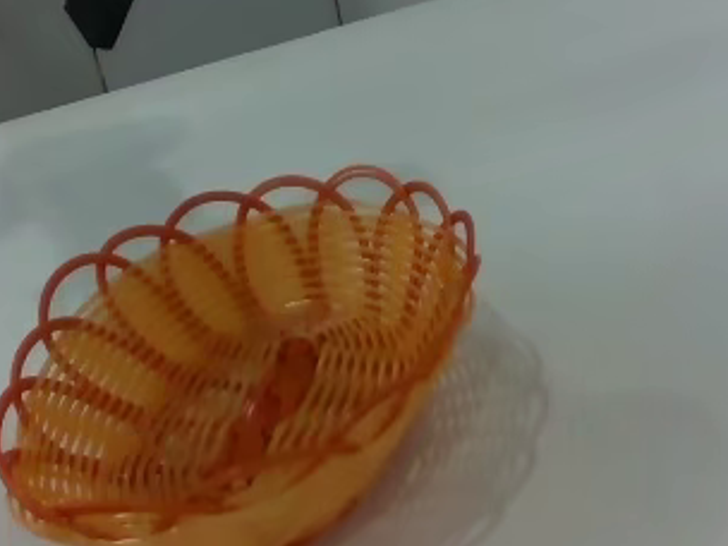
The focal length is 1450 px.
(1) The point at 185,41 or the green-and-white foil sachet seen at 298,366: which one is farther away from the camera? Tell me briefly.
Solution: This image doesn't seem to have a green-and-white foil sachet in it.
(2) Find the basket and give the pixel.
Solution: 250,379
